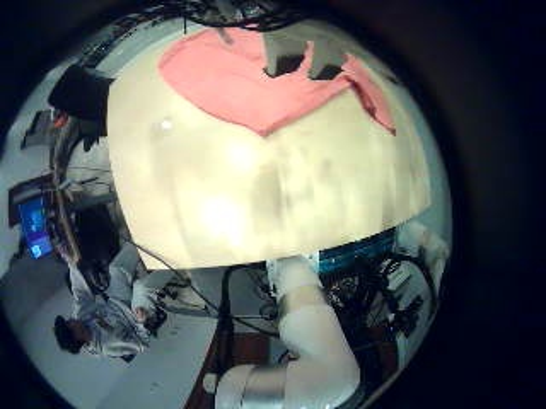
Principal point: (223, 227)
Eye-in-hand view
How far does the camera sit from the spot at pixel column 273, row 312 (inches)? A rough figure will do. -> 20 in
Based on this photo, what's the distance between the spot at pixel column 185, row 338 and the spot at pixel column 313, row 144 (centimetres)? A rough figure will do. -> 187 cm
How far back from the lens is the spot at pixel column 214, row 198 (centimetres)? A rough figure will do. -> 25 cm
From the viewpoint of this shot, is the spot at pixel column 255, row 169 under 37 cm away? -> Yes
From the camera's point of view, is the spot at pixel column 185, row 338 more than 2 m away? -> No
